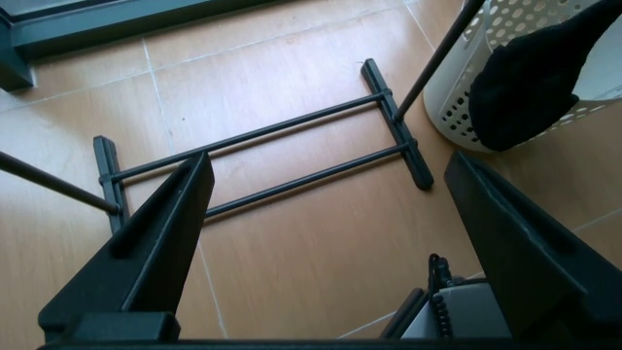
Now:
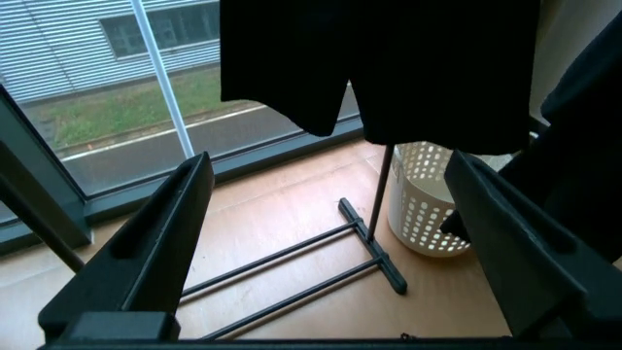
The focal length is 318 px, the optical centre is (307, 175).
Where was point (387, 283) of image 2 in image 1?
[408, 175]
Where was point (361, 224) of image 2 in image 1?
[388, 97]
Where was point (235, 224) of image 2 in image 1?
[225, 78]
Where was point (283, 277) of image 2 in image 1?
[282, 154]
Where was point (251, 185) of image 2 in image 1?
[248, 26]
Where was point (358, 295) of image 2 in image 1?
[372, 185]
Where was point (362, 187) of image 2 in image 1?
[395, 44]
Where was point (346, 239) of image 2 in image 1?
[366, 115]
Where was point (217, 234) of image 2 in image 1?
[200, 90]
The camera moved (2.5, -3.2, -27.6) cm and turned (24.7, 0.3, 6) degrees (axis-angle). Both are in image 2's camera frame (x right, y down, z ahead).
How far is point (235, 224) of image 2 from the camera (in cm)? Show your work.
Same point in image 1: (225, 78)
Lens distortion: small
Corrected for the turn = (225, 78) rotated by (-24.7, -0.3, -6) degrees = (223, 227)
Shift in x = 223 - 235 = -12 px
Pixels from centre = 223 - 307 = -84 px
Depth = (focal length * move right - pixels from centre * move ahead) / shift = (318 * 2.5 - (-84) * (-27.6)) / (-12) = (795 - 2318.4) / (-12) = -1523.4 / (-12) = 127.0 cm
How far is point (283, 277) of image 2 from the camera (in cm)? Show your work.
Same point in image 1: (282, 154)
Lens distortion: small
Corrected for the turn = (282, 154) rotated by (-24.7, -0.3, -6) degrees = (284, 299)
Shift in y = 299 - 277 = 22 px
Pixels from centre = 299 - 175 = 124 px
Depth = (focal length * move down - pixels from centre * move ahead) / shift = (318 * (-3.2) - 124 * (-27.6)) / 22 = (-1017.6 - (-3422.4)) / 22 = 2404.8 / 22 = 109.3 cm
